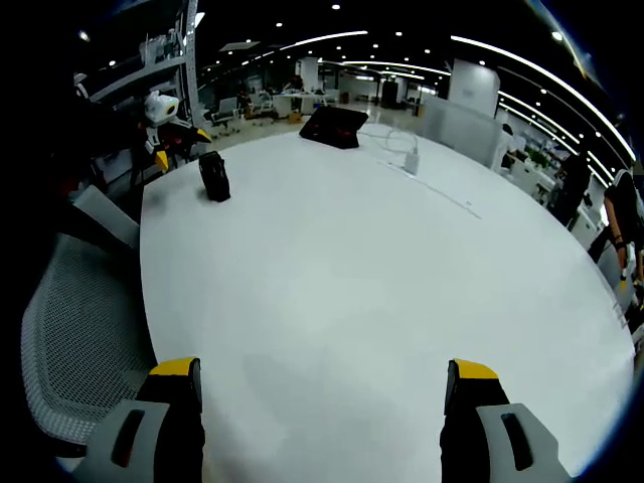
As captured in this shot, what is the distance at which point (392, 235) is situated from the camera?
0.992 ft

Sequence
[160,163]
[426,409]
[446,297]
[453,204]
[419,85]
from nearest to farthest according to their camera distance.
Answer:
[426,409]
[446,297]
[160,163]
[453,204]
[419,85]

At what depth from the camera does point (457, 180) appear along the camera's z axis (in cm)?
49.4

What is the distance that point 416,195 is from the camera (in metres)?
0.397

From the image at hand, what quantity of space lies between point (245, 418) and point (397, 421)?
13.2 cm

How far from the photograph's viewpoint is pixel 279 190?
0.381m

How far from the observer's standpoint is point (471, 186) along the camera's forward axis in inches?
18.96

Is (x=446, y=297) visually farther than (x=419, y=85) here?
No

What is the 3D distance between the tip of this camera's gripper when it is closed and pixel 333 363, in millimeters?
62

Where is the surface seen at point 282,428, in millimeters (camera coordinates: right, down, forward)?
(-35, 142, 132)

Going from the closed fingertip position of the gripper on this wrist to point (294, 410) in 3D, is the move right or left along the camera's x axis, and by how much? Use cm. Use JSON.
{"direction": "left", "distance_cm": 3.0}

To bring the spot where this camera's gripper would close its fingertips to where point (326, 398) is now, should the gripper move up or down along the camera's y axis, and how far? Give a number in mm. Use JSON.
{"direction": "down", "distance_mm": 60}

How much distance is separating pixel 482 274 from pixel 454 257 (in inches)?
2.15

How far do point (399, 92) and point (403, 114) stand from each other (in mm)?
749

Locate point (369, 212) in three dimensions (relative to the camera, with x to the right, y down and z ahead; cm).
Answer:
(7.4, -7.2, 34.0)

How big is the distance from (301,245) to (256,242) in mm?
64

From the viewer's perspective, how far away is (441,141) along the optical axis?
89.5 centimetres

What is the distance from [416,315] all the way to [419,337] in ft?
0.088

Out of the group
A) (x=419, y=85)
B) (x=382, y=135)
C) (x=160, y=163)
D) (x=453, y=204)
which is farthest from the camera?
(x=419, y=85)

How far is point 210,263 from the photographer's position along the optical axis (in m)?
0.255

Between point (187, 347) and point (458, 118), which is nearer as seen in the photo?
point (187, 347)

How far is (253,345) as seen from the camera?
0.184 meters

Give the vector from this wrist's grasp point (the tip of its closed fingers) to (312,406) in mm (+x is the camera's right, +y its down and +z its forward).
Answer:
(-14, 64, 23)

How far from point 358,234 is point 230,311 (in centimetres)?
19.7

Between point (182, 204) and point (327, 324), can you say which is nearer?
point (327, 324)

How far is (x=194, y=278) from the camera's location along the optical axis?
0.774 ft

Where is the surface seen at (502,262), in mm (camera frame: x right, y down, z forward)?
(311, 9, 278)
